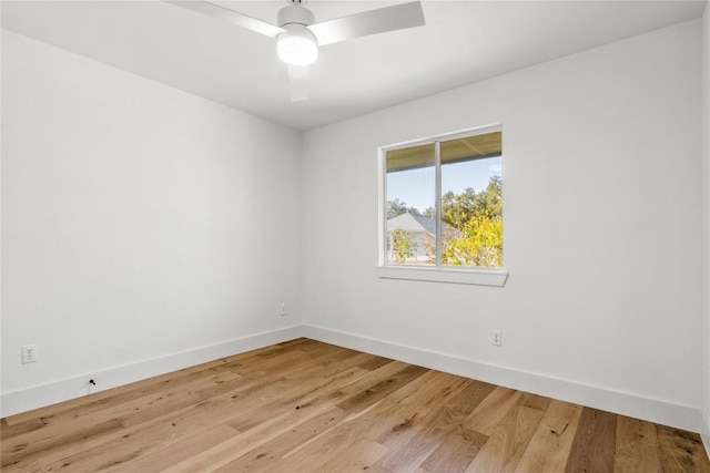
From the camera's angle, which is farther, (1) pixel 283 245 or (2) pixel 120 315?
(1) pixel 283 245

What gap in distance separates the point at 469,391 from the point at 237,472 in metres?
1.70

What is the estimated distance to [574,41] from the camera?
7.75 feet

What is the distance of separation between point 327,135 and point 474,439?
3189mm

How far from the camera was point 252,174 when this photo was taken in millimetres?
3793

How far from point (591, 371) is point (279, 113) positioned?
3442mm

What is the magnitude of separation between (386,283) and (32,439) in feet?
8.80

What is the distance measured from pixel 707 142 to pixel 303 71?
2264 millimetres

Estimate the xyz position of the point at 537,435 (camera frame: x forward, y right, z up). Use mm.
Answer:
(2070, 1035, -1133)

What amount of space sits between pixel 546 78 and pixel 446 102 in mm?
779

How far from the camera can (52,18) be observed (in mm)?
2158

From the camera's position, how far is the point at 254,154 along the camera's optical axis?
3.81 metres

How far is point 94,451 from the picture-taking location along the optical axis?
6.30ft

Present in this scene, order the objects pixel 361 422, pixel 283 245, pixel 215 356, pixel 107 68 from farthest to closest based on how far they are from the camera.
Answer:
pixel 283 245
pixel 215 356
pixel 107 68
pixel 361 422

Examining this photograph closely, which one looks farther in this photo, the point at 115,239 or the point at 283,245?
the point at 283,245

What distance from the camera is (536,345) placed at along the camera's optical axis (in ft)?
8.73

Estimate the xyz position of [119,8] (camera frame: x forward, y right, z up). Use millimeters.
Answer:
(2049, -1324, 1283)

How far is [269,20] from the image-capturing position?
2.14 metres

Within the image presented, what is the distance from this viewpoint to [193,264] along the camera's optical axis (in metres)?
3.28

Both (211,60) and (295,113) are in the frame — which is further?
(295,113)

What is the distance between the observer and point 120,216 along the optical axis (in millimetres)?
2803

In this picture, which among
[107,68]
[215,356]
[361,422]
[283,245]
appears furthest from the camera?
[283,245]

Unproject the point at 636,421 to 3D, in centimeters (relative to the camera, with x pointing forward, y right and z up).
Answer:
(223, 172, -113)
